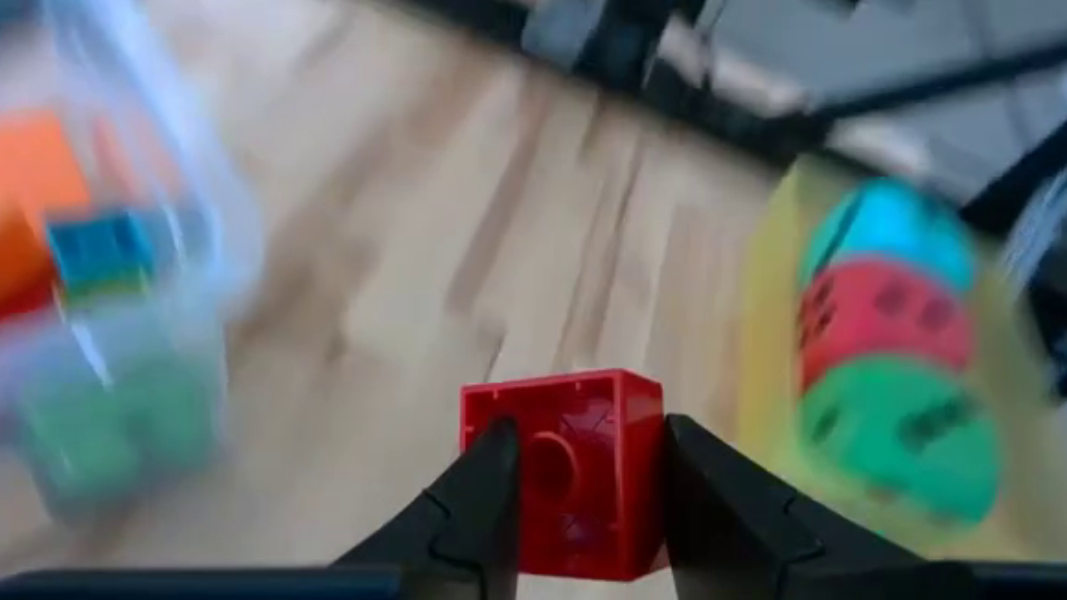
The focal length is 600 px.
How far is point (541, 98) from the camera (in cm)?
50.2
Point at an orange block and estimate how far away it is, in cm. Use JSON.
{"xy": [30, 173], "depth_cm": 28.4}
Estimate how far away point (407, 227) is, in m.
0.38
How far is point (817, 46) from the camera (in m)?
0.77
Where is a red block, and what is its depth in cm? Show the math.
Position in the image: (587, 415)
Endpoints: (560, 376), (563, 575)
Span in the image = √((563 - 560)² + (575 - 376)²) = 199 px
True span ≈ 3.0 cm
Distance = focal length × true span / span in the image = 600 × 3.0 / 199 = 9.0 cm
